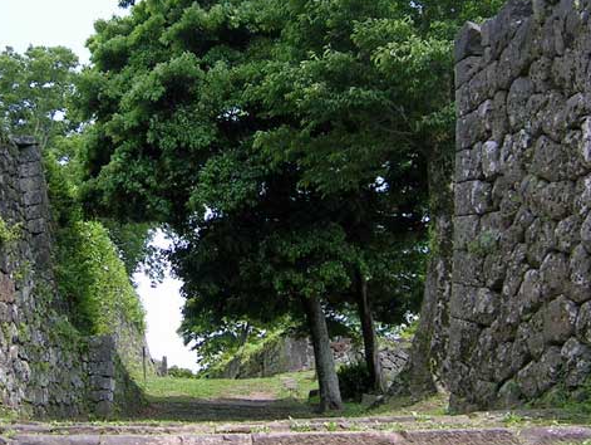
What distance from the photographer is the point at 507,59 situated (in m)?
8.22

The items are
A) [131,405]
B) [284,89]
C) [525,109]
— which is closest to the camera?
[525,109]

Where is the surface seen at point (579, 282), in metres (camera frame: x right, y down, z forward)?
(1.84, 0.39, 6.67)

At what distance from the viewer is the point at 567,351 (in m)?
6.78

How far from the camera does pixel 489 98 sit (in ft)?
28.2

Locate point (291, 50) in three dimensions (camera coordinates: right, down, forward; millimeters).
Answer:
(-53, -2363, 13645)

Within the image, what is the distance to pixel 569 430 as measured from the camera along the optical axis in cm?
544

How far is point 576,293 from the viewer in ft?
22.0

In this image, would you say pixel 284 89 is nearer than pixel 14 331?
No

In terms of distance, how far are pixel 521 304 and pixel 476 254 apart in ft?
3.06

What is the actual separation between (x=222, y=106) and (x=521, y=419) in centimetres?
1140

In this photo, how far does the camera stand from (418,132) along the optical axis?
40.9ft

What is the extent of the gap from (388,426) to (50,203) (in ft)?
29.0

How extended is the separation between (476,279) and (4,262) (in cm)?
529

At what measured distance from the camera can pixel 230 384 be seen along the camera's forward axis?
25044 mm

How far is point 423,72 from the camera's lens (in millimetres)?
11460

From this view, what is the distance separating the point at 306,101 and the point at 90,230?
15.7 ft

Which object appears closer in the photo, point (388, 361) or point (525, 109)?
point (525, 109)

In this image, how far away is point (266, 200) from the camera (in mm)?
17248

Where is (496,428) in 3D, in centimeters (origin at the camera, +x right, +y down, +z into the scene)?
(109, 111, 553)

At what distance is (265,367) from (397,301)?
35.1ft

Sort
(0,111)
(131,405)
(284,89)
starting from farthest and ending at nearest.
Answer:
1. (0,111)
2. (131,405)
3. (284,89)

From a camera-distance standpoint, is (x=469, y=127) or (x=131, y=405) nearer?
(x=469, y=127)
